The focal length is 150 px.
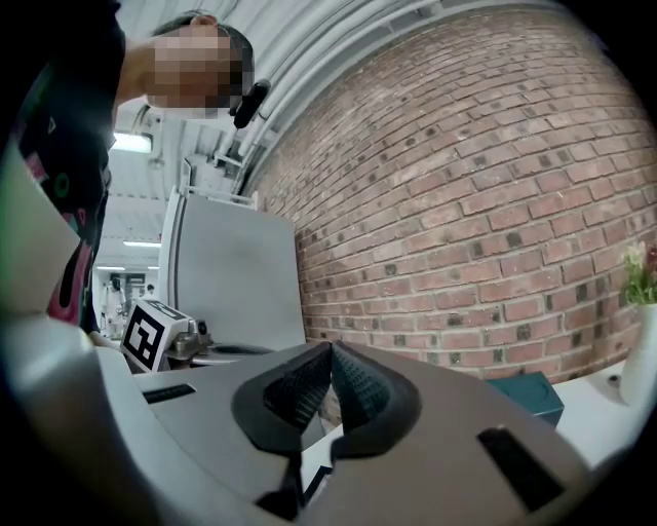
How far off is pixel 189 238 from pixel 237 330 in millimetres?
370

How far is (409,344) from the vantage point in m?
0.444

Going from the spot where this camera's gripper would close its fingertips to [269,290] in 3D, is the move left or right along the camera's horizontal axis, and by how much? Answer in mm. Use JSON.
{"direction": "left", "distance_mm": 257}

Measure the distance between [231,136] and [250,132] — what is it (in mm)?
188

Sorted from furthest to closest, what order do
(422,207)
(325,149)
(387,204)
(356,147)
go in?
(325,149) > (356,147) > (387,204) > (422,207)

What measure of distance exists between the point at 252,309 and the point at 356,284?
0.420 metres

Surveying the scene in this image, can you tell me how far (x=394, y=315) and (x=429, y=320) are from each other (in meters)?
0.114

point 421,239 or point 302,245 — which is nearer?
point 421,239

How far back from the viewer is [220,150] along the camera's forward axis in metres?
1.208

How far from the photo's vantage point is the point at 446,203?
0.390 m

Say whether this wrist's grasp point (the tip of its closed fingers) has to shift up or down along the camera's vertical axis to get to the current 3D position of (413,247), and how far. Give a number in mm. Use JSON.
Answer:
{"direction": "up", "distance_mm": 104}

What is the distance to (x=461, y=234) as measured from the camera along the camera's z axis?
0.361 meters

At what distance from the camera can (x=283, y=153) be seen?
1.123 metres

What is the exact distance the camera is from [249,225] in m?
0.616

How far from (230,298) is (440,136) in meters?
0.936

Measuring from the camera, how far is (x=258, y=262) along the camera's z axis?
0.616m

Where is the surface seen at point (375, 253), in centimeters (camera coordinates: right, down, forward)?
(15.4, -3.6, 54.8)

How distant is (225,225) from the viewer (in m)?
0.538

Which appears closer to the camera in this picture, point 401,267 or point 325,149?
point 401,267

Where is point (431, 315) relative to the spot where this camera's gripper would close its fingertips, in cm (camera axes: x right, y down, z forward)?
(30.3, 10.4, 30.1)

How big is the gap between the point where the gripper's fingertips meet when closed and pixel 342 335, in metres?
0.587

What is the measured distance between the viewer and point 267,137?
4.334 feet

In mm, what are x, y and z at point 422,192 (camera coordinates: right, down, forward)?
(290, -227, 437)

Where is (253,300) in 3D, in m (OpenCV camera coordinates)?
(-0.310, 0.146, 0.567)

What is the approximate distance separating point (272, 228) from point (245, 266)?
224 millimetres

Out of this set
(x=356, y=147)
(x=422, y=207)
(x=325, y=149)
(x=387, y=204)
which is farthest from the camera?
(x=325, y=149)
